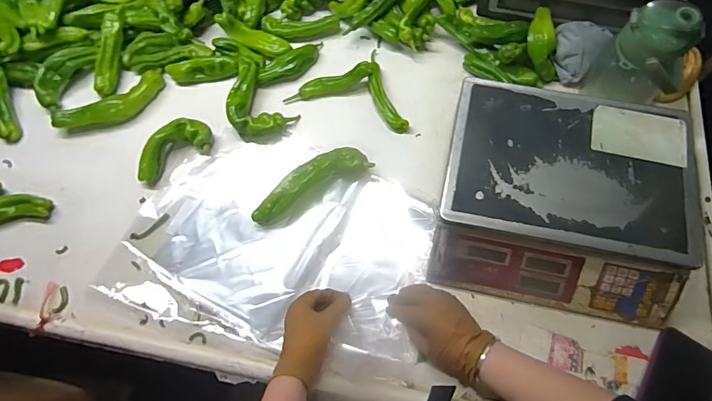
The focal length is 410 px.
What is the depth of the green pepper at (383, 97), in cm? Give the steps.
Opposite edges: (371, 53), (408, 132)
True span ≈ 15.6 cm
Span in pixels = √((408 - 371)² + (132 - 53)²) = 87 px
Depth = focal length · true span / span in pixels = 410 · 15.6 / 87 = 73.5 cm
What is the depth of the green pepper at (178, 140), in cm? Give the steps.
Opposite edges: (136, 175), (210, 129)
True span ≈ 14.4 cm
Span in pixels = √((210 - 136)² + (175 - 129)²) = 87 px
Depth = focal length · true span / span in pixels = 410 · 14.4 / 87 = 67.9 cm
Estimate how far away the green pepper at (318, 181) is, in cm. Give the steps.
Opposite edges: (251, 218), (362, 153)
True span ≈ 20.5 cm
Span in pixels = √((362 - 251)² + (218 - 153)²) = 129 px
Depth = focal length · true span / span in pixels = 410 · 20.5 / 129 = 65.2 cm
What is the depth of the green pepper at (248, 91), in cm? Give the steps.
Opposite edges: (239, 59), (287, 129)
True span ≈ 14.7 cm
Span in pixels = √((287 - 239)² + (129 - 59)²) = 85 px
Depth = focal length · true span / span in pixels = 410 · 14.7 / 85 = 70.9 cm
